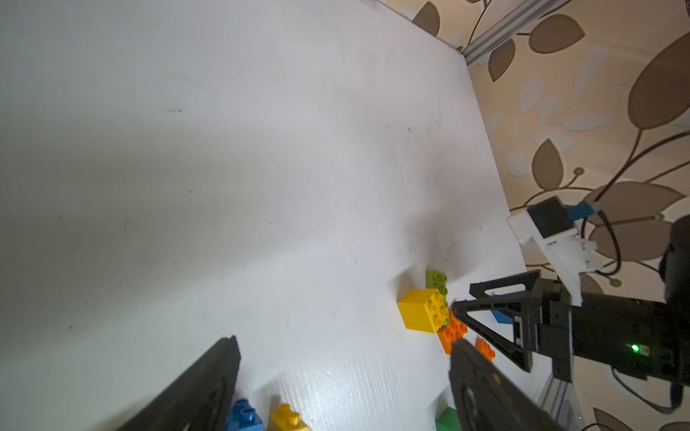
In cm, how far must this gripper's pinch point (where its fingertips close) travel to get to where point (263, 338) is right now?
11.6

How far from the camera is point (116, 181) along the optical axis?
0.153m

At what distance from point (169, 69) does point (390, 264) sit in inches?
10.57

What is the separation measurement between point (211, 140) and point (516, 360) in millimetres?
350

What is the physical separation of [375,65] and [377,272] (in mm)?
281

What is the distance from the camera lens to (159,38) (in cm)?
18.6

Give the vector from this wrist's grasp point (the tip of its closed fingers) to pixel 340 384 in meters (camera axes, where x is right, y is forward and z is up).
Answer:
(-0.003, 0.121, -0.093)

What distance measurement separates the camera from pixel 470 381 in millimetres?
79

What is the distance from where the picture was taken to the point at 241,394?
0.169 meters

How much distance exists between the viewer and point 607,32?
473 mm

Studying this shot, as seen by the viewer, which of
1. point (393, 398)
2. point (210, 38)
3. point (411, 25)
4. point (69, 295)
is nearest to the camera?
point (69, 295)

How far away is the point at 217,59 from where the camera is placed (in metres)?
0.211

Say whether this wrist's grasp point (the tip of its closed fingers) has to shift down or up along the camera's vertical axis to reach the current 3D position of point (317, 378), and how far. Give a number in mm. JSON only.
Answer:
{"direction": "down", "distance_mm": 80}

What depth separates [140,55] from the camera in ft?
0.577

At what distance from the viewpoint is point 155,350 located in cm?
14.7

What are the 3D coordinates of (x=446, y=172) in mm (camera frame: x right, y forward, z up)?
(177, 416, 68)

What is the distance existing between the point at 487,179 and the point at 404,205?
300mm

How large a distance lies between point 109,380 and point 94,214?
0.291 ft

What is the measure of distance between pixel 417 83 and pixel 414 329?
371 mm

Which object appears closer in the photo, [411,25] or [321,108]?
[321,108]

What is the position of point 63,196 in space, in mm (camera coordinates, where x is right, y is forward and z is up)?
(-161, 137, 10)

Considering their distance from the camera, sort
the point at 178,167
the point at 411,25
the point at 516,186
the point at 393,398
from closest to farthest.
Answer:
the point at 178,167, the point at 393,398, the point at 411,25, the point at 516,186

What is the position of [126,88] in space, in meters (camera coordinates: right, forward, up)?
(-0.151, 0.166, 0.082)

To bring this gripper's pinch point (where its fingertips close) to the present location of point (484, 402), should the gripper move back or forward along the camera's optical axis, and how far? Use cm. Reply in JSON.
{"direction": "back", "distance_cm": 2.4}

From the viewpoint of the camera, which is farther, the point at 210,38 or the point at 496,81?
the point at 496,81

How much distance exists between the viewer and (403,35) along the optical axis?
427 mm

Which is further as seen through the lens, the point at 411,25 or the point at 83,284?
the point at 411,25
